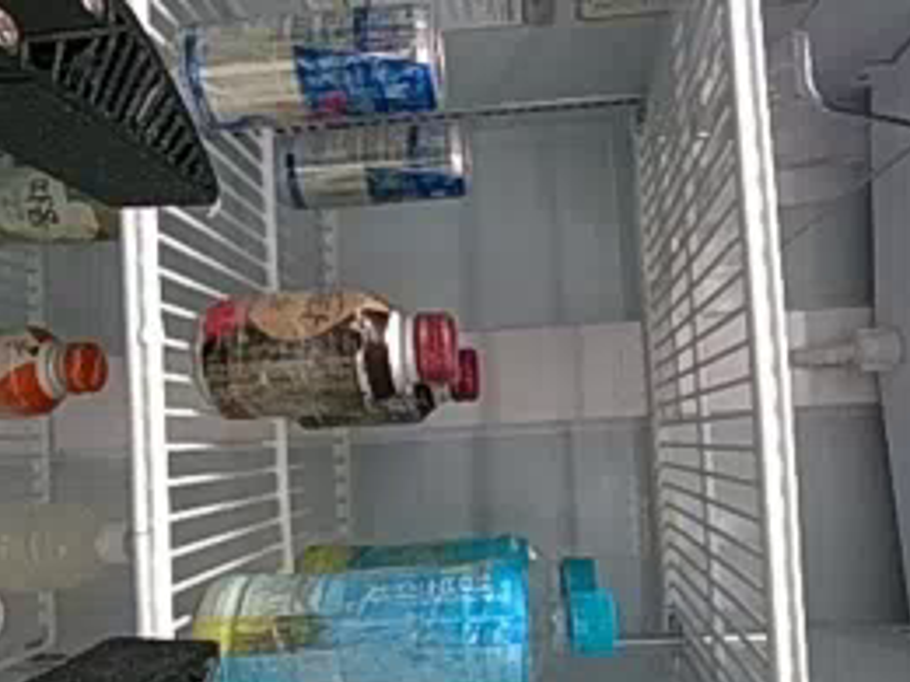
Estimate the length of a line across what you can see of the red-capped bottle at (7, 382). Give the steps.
True size ≈ 6.2 cm
Edge pixels: (1, 329), (11, 416)
Apparent size = √((11 − 1)² + (416 − 329)²) = 88 px
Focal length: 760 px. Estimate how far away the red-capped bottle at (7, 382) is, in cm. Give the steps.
Distance = focal length × true size / apparent size = 760 × 6.2 / 88 = 53.5 cm
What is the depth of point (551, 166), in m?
0.687
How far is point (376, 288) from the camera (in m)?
0.692
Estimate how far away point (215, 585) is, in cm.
38.7
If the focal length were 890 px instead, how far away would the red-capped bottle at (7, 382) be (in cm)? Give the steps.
Distance = focal length × true size / apparent size = 890 × 6.2 / 88 = 62.7 cm
